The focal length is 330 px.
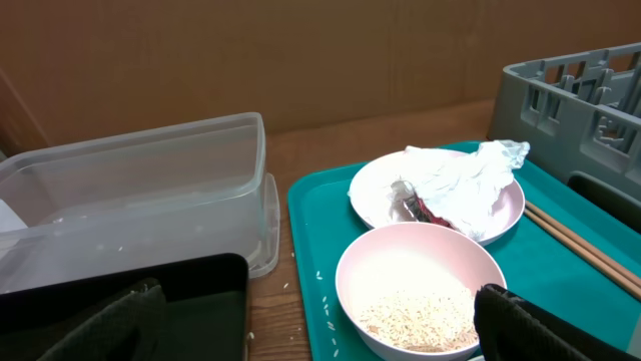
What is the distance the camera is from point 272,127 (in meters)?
0.613

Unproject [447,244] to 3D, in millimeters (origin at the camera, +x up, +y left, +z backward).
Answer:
(-52, -105, -272)

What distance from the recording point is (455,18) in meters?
0.541

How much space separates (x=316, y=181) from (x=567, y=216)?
11.14 inches

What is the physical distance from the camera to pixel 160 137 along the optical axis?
1.331ft

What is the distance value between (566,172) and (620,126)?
0.064 metres

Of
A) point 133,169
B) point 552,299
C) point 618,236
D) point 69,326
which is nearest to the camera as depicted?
point 69,326

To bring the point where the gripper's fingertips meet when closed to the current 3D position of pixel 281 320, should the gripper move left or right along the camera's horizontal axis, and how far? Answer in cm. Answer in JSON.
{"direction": "left", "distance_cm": 3.3}

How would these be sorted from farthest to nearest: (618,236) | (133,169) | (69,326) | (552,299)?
(133,169)
(618,236)
(552,299)
(69,326)

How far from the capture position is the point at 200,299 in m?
0.302

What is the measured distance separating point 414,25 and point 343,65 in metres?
0.134

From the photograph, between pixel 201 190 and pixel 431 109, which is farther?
pixel 431 109

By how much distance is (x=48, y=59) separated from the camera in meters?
0.519

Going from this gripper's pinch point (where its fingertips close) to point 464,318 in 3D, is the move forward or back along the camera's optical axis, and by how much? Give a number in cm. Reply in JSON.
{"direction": "forward", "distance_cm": 14.3}

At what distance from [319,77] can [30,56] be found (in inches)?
18.36

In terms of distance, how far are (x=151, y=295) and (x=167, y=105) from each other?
0.560 meters

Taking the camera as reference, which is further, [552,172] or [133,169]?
[133,169]

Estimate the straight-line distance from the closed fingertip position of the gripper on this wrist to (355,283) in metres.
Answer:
0.180

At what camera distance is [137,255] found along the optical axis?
0.935 ft

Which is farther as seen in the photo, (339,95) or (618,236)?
(339,95)

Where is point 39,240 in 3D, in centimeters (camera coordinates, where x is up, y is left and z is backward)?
(-4.7, 22.9, -26.1)

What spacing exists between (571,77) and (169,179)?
0.584 metres

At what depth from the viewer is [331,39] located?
54.0cm

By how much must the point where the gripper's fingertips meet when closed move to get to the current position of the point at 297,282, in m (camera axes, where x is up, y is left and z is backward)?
(-0.062, 0.021, -0.215)

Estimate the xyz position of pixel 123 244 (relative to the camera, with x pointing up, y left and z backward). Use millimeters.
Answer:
(-53, 170, -277)

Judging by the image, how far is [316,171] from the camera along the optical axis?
1.445 feet

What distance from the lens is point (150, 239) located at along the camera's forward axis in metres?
0.279
